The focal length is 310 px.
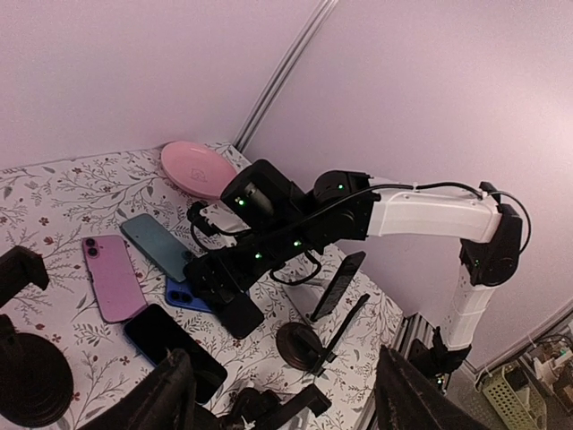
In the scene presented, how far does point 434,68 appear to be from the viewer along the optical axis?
0.61 meters

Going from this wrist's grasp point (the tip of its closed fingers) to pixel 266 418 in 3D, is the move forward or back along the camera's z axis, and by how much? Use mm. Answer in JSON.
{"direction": "forward", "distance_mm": 70}

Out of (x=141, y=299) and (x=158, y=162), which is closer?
(x=141, y=299)

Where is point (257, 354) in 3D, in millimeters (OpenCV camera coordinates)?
(-40, 221, 435)

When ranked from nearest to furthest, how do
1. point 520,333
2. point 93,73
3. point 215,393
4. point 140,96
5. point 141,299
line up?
point 215,393 → point 141,299 → point 93,73 → point 140,96 → point 520,333

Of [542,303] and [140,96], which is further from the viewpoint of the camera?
[542,303]

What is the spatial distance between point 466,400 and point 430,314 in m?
0.27

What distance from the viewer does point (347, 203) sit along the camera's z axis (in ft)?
1.06

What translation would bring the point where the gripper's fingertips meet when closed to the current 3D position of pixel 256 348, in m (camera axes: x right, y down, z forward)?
(-0.042, 0.162, 0.348)

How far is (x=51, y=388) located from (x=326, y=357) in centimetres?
38.5

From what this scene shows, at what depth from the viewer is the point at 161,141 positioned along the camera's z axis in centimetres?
68.1

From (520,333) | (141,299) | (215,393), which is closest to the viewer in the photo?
(215,393)

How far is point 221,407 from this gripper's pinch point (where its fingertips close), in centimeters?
33.1

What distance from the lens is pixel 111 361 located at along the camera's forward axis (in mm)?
306

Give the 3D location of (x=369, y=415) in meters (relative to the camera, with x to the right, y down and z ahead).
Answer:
(0.151, 0.358, 0.439)

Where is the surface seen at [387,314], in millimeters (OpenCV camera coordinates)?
(255, 255, 692)

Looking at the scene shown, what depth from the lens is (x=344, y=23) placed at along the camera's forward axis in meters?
0.70

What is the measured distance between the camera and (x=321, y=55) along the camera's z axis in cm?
75.0

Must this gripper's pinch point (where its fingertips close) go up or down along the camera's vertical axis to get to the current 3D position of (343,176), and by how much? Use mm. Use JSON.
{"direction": "up", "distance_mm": 94}

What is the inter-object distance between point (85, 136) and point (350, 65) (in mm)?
643

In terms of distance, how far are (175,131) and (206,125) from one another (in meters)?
0.10

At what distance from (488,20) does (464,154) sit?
342 millimetres

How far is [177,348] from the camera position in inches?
14.18

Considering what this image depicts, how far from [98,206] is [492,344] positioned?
100.2 centimetres

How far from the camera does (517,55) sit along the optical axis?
0.50 meters

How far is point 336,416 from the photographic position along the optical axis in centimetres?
41.1

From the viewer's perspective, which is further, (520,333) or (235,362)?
(520,333)
